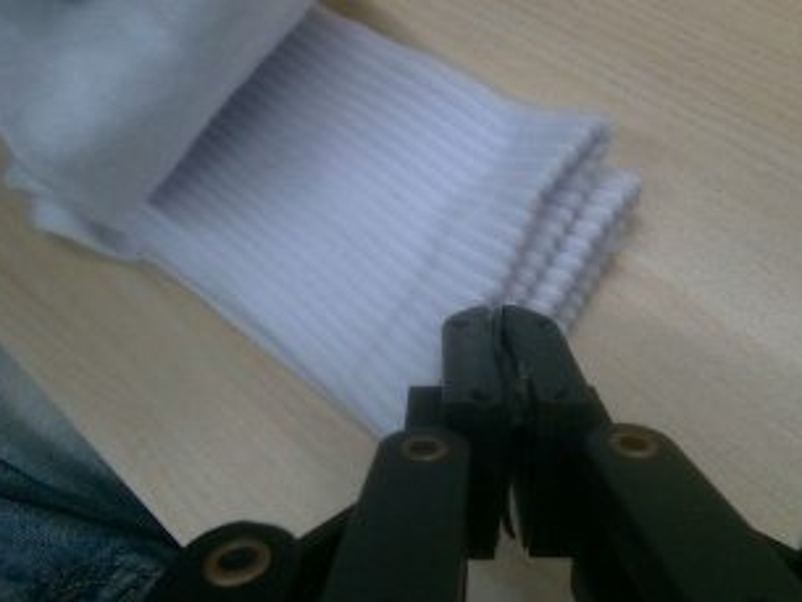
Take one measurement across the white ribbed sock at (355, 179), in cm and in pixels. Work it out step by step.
Actual size ≈ 7.4 cm
Opposite edges: (256, 339), (431, 58)
Size in the image = √((431 − 256)² + (339 − 58)²) = 331 px
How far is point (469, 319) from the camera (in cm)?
8.9
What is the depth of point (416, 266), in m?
0.104
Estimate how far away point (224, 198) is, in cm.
14.0
